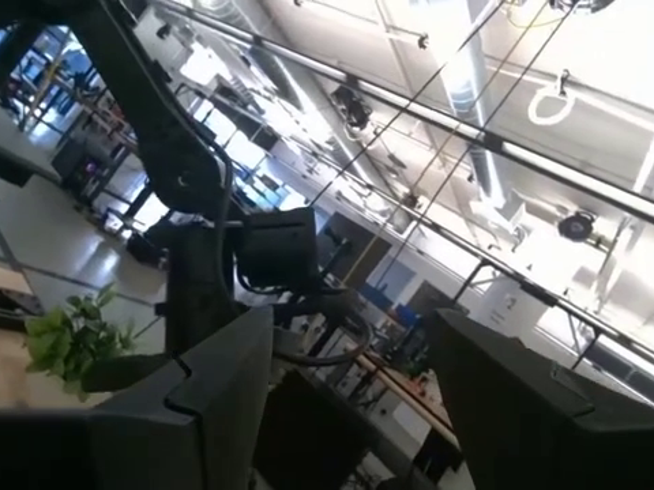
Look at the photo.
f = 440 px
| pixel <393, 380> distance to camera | 255 cm |
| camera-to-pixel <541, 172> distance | 255 cm |
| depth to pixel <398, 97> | 308 cm |
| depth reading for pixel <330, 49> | 449 cm |
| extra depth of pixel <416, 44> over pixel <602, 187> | 107 cm |
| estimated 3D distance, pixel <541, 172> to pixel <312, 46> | 304 cm |
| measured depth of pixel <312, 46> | 467 cm |
